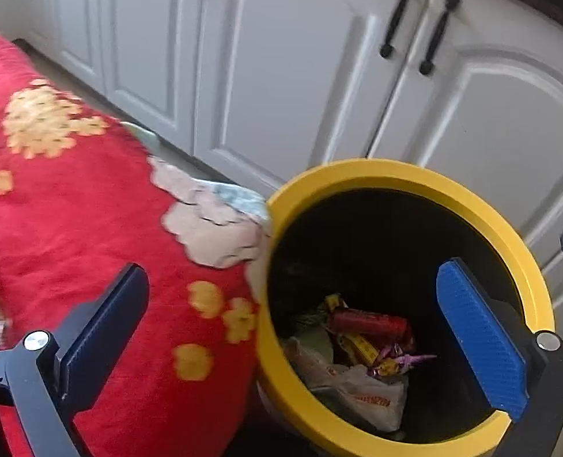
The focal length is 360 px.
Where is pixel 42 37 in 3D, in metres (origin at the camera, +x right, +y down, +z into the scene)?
(-0.963, -0.704, 1.014)

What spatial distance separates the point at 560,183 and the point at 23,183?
62.6 cm

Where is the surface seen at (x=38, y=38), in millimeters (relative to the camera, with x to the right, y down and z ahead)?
(-1006, -720, 1040)

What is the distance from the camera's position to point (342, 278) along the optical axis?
0.438m

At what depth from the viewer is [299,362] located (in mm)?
366

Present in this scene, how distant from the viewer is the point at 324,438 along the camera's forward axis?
0.173m

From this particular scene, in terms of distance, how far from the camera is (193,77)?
70.4 cm

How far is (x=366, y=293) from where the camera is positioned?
0.451 metres

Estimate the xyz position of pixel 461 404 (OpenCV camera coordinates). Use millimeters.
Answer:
(169, 179, 282)

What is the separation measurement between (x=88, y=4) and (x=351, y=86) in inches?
31.77

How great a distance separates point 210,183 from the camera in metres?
0.227

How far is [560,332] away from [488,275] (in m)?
0.506

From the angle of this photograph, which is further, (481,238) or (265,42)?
(265,42)

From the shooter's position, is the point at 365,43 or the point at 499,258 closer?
the point at 499,258

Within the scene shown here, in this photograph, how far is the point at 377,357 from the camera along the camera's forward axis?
402 millimetres

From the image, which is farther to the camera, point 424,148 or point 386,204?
point 424,148

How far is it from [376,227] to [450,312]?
0.268 meters

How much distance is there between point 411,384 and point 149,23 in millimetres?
853

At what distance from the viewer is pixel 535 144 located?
0.405m

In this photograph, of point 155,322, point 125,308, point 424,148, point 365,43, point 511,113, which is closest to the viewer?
point 125,308

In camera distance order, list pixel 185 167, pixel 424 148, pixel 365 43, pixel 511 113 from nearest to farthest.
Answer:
1. pixel 511 113
2. pixel 365 43
3. pixel 424 148
4. pixel 185 167

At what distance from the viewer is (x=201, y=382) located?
0.146 metres

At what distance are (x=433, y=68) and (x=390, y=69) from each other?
67 mm
